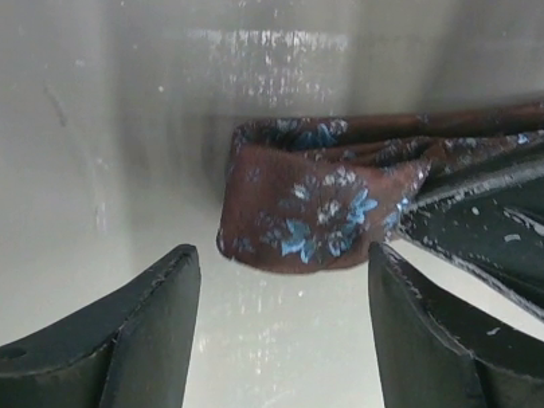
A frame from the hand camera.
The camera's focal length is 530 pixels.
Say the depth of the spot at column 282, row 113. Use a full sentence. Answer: The spot at column 282, row 113 lies at roughly 164 mm from the camera.
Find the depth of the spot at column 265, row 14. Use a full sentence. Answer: The spot at column 265, row 14 appears at a camera distance of 149 mm.
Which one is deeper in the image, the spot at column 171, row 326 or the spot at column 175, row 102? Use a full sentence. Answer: Looking at the spot at column 175, row 102 and the spot at column 171, row 326, the one further back is the spot at column 175, row 102.
